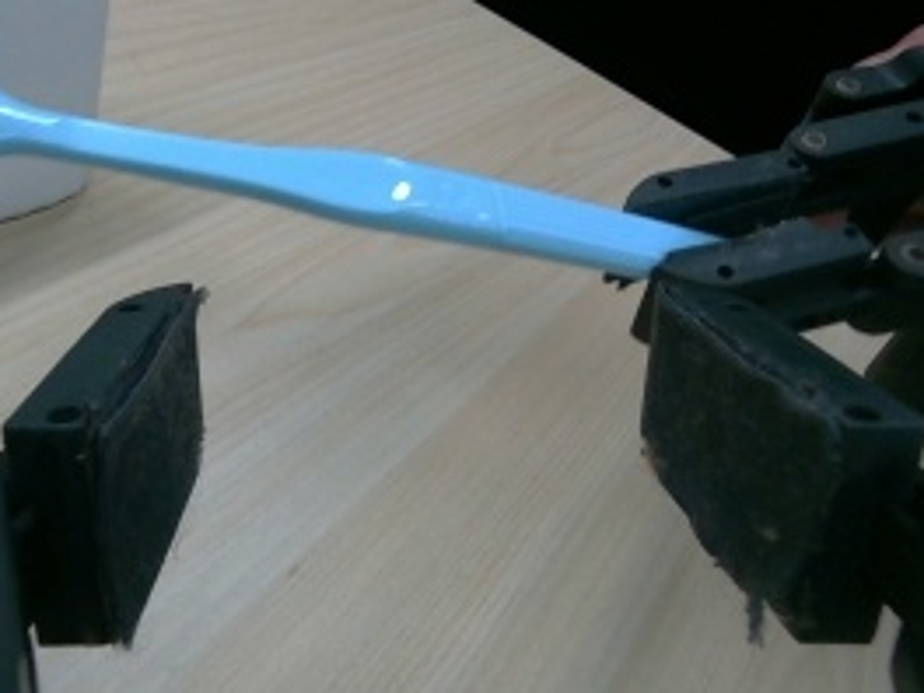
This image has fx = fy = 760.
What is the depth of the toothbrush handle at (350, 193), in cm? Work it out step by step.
Actual size ≈ 1.1 cm
Edge pixels: (345, 223), (359, 151)
Size in the image = √((359 - 345)² + (223 - 151)²) = 73 px
Distance = focal length × actual size / size in the image = 760 × 1.1 / 73 = 11.5 cm
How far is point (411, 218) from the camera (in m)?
0.118
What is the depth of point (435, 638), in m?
0.195
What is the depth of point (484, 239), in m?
0.126
